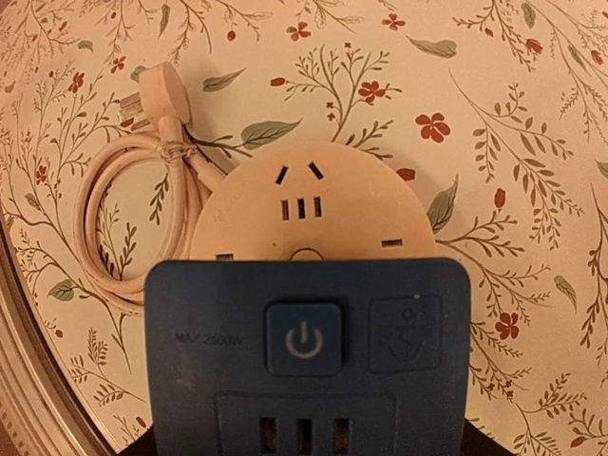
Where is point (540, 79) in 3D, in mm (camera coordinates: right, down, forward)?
(133, -83, 138)

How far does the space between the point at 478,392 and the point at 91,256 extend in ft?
0.758

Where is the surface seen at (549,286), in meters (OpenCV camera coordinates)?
(0.123, 0.030, 0.130)

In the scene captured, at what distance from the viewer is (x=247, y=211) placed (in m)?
0.131

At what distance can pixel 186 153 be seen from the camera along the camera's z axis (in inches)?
5.86

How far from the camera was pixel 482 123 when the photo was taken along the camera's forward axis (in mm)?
143

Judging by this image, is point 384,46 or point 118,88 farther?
point 118,88

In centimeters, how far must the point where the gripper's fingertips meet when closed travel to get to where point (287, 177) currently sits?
8.2

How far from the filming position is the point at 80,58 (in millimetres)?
198

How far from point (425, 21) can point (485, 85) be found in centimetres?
5.1

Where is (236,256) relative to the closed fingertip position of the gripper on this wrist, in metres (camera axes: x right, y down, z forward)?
(-0.029, -0.040, 0.036)

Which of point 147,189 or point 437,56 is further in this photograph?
point 147,189

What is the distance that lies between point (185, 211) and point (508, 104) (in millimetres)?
176

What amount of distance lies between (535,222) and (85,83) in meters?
0.309

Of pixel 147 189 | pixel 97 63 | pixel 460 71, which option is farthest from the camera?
pixel 97 63

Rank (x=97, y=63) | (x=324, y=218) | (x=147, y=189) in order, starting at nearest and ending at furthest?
(x=324, y=218) < (x=147, y=189) < (x=97, y=63)

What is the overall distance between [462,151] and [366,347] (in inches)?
5.01

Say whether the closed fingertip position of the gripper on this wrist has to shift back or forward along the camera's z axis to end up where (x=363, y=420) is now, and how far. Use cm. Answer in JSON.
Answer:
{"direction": "back", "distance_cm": 4.4}

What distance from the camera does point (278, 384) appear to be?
5.1 cm

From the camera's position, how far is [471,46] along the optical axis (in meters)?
0.146

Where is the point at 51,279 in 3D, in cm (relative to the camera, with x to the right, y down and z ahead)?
(-18.2, 3.8, 18.1)

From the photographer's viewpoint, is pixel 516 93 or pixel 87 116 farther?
pixel 87 116

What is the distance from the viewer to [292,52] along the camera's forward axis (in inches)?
6.43

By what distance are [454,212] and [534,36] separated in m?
0.129

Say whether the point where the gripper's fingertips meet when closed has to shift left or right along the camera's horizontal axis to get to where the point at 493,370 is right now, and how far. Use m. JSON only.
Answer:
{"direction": "right", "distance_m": 0.092}

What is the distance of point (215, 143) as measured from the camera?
0.166m

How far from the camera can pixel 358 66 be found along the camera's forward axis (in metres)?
0.156
